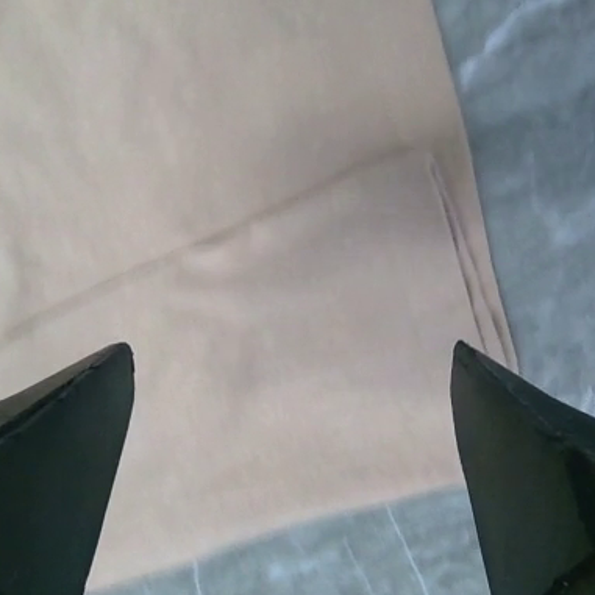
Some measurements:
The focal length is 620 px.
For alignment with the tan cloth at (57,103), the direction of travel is left.
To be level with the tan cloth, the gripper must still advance 0.086 m.
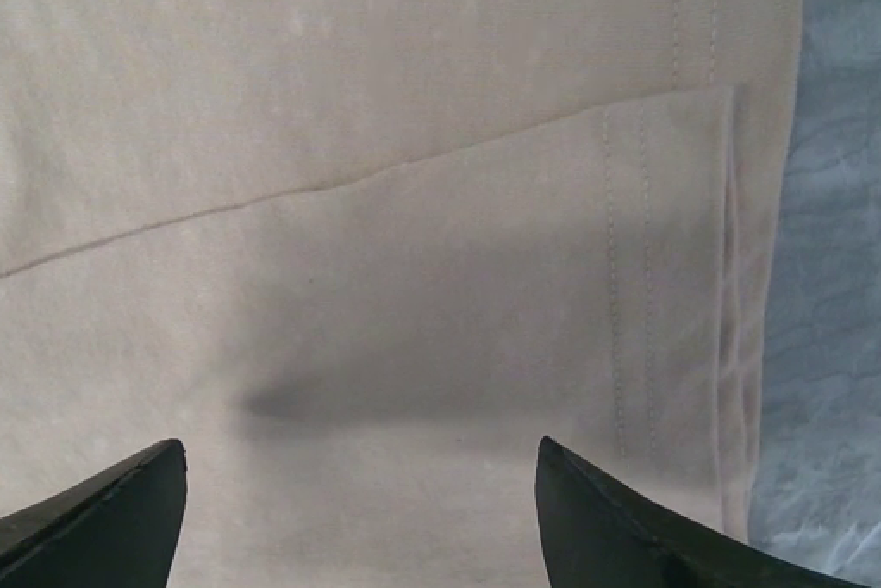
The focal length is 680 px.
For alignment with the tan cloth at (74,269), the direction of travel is left.
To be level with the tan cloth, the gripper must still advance 0.039 m.
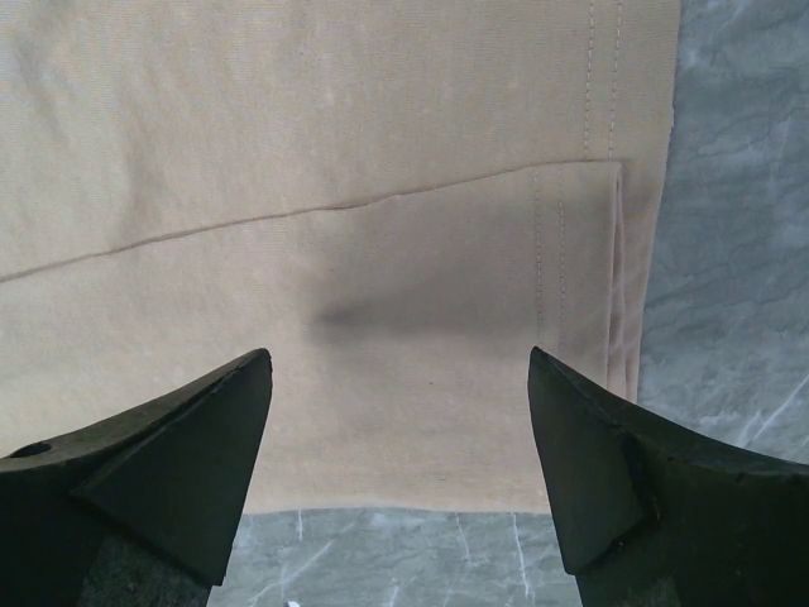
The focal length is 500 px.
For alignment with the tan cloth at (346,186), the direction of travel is left.
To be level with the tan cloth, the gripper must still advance 0.043 m.
